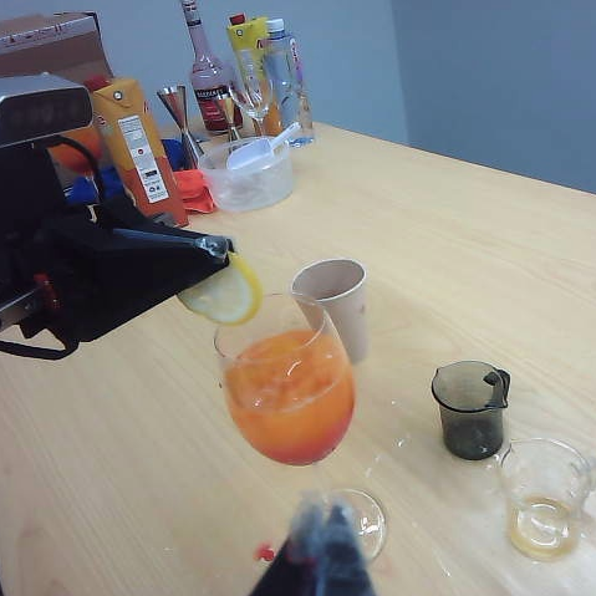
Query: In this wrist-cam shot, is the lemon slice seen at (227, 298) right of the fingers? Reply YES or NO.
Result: NO
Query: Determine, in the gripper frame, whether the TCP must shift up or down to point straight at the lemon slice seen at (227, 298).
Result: down
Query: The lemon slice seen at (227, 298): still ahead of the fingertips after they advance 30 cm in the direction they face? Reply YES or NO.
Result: NO
